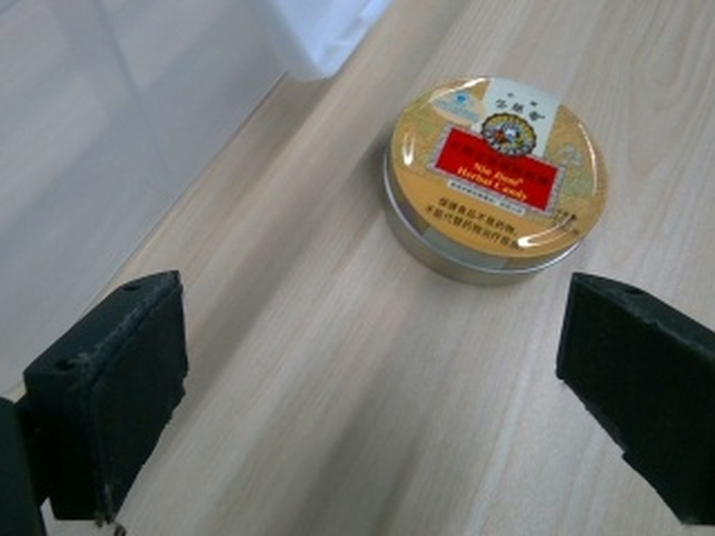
the round gold tin at column 492, row 179 camera range (m):
0.152
the round gold tin at column 492, row 179 width (real) (m):
0.070
